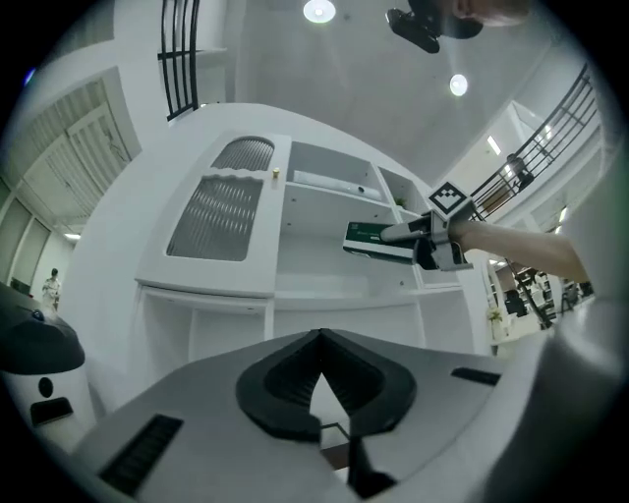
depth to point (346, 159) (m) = 0.6
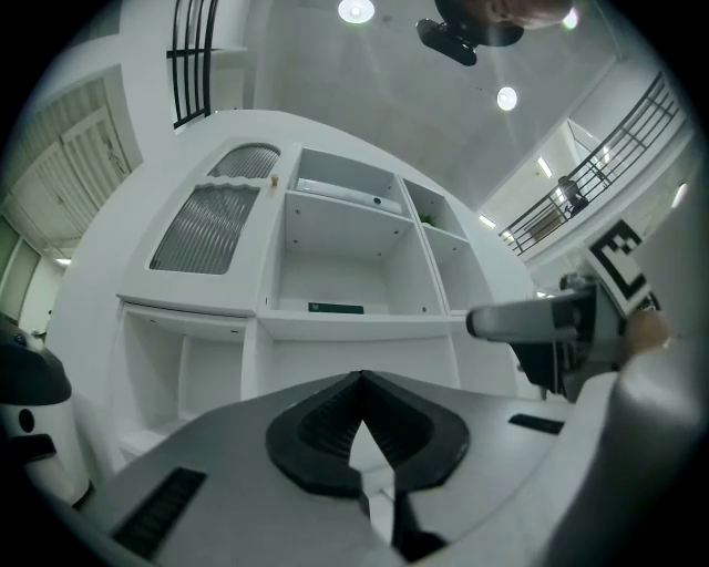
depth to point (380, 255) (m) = 0.6
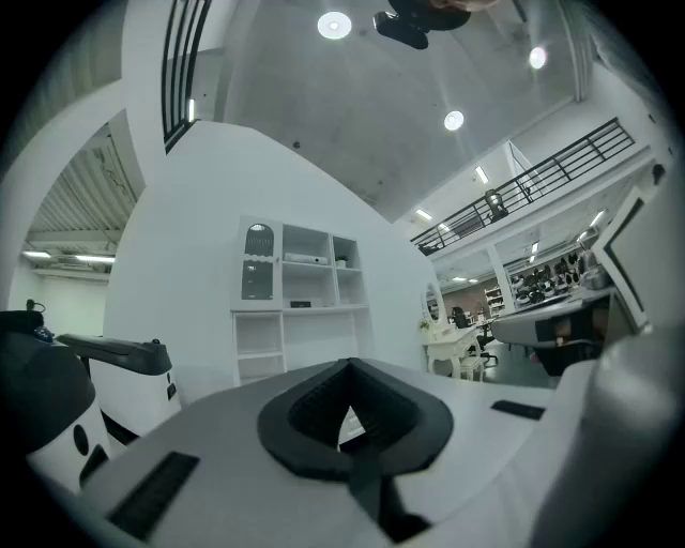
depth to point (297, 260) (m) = 1.1
